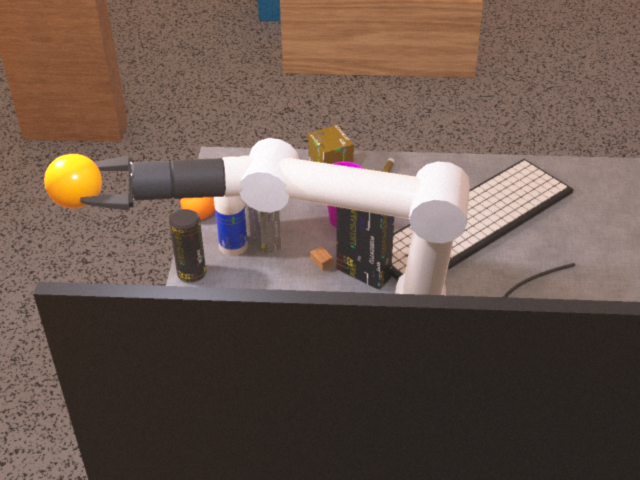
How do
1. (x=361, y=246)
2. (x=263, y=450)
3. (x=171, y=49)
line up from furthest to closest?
(x=171, y=49), (x=361, y=246), (x=263, y=450)

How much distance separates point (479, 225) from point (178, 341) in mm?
852

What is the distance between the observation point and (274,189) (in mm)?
1453

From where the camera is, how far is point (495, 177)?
1922 mm

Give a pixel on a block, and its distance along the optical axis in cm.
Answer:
[322,258], 174.5 cm

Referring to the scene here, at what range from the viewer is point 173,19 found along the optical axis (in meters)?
4.054

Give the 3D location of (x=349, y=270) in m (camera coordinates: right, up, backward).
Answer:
(0.053, -0.055, -1.732)

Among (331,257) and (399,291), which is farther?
(331,257)

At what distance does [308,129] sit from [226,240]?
1.740 metres

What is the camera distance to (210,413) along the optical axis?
120.0cm

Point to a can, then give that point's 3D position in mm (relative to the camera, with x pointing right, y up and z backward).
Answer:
(187,245), at (-229, -10, -1669)

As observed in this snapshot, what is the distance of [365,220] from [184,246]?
317mm

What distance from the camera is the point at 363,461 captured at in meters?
1.248

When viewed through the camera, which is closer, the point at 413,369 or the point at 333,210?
the point at 413,369

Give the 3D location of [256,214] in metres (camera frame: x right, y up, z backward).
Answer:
(-0.114, 0.046, -1.737)

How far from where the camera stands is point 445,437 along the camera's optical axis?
47.41 inches

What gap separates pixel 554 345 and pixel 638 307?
0.328 feet

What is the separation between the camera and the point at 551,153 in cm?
332.7

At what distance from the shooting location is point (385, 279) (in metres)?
1.716
